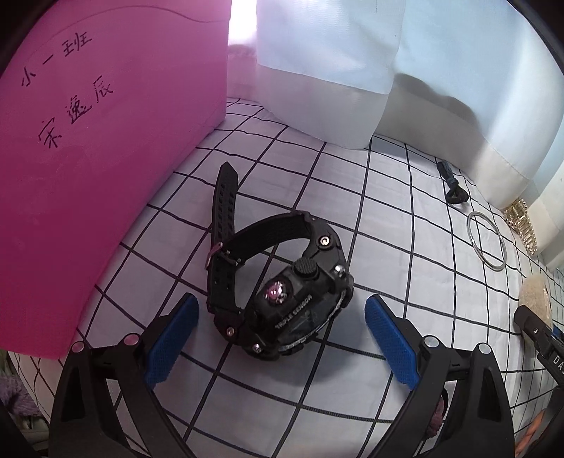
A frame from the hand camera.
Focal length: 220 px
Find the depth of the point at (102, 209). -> 3.8 in
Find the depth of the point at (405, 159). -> 8.0 in
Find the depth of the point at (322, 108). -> 7.0 in
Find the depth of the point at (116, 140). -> 3.4 in
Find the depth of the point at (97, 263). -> 4.1 in
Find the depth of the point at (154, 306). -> 4.3 in
